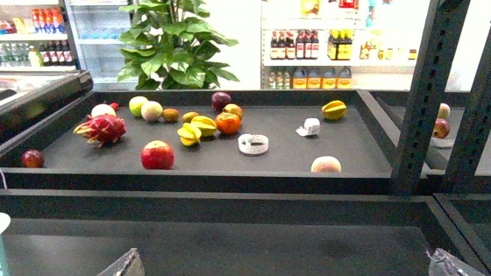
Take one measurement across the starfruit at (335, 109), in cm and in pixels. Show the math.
Real span: about 8.8 cm
Endpoints: (323, 116), (344, 105)
Span in the image = sqrt((344 - 323)^2 + (116 - 105)^2) = 24 px
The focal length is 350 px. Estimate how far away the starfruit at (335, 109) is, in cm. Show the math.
Distance from the camera = focal length * real span / span in the image = 350 * 8.8 / 24 = 128.3 cm
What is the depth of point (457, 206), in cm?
76.8
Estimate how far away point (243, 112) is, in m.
1.439
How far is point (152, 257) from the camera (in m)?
0.734
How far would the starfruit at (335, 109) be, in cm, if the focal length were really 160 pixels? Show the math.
Distance from the camera = focal length * real span / span in the image = 160 * 8.8 / 24 = 58.7 cm
